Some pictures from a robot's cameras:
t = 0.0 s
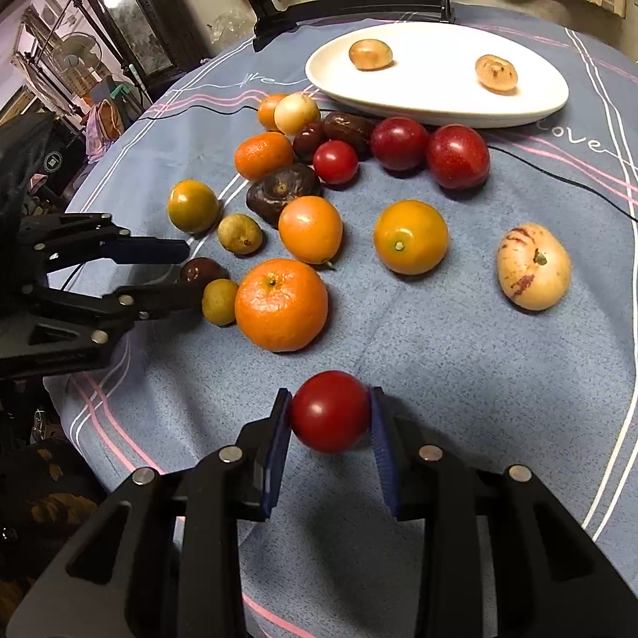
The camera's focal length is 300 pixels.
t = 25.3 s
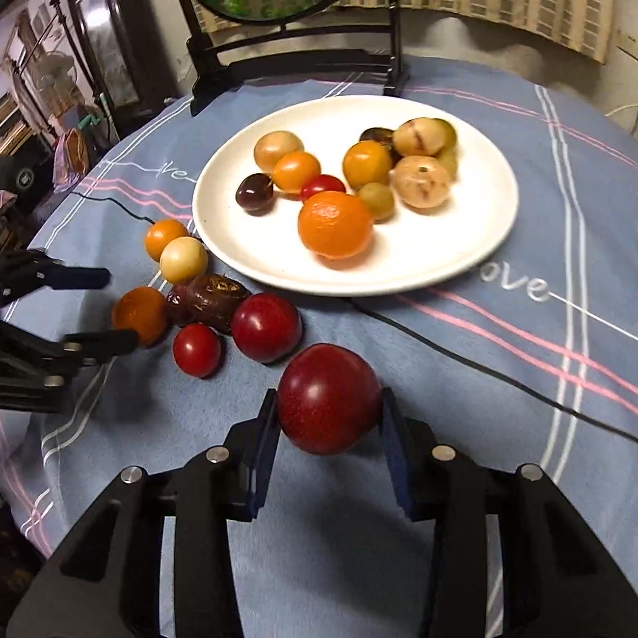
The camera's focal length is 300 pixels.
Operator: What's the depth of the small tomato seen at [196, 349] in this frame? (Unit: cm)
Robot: 16.1
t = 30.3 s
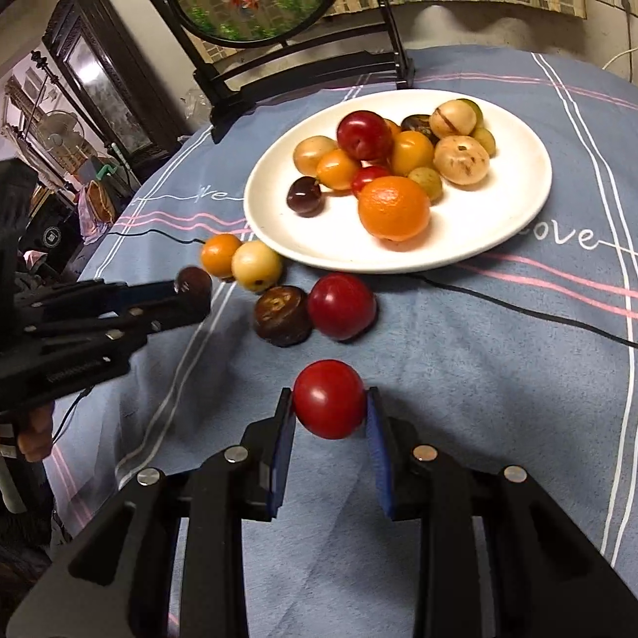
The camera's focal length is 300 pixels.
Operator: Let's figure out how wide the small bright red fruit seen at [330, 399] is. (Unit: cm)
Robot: 2.8
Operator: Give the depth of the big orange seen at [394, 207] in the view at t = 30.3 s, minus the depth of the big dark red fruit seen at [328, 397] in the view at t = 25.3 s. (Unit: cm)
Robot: 6.7
